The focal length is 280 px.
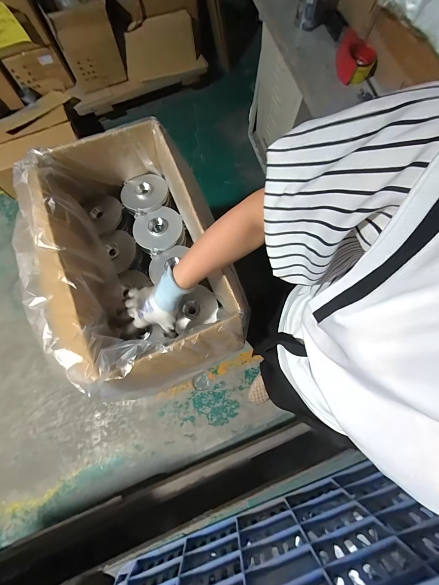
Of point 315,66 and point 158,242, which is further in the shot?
point 315,66

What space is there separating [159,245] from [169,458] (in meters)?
1.003

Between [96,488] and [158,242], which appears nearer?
[158,242]

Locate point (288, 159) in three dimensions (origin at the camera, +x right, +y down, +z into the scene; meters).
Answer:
(0.062, -0.118, 0.249)

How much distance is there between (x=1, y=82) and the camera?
1.360m

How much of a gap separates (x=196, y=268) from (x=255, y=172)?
1.354m

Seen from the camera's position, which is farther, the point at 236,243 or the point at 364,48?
the point at 364,48

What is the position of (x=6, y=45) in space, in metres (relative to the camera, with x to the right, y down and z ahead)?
(-0.948, -1.102, 1.249)

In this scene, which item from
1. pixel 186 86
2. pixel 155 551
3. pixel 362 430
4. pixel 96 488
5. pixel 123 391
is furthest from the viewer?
pixel 186 86

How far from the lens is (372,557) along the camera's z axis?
1.134ft

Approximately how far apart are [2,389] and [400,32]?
6.093 ft

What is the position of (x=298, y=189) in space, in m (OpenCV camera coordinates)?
(0.067, -0.087, 0.239)

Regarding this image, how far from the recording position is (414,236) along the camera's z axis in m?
0.158

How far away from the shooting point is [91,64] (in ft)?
4.592

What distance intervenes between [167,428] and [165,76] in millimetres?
1802

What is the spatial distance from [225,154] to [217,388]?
124.7cm

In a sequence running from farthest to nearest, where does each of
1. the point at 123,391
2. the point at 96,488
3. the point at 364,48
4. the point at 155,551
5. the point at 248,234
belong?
the point at 96,488 > the point at 364,48 > the point at 155,551 > the point at 123,391 > the point at 248,234

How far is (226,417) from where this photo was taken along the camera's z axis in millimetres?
1241

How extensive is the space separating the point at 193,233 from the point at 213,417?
3.157 feet

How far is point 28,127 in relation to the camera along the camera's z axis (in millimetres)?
1340

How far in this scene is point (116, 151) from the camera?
0.609m

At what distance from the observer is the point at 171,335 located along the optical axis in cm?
52.2

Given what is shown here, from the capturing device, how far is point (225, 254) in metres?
0.401
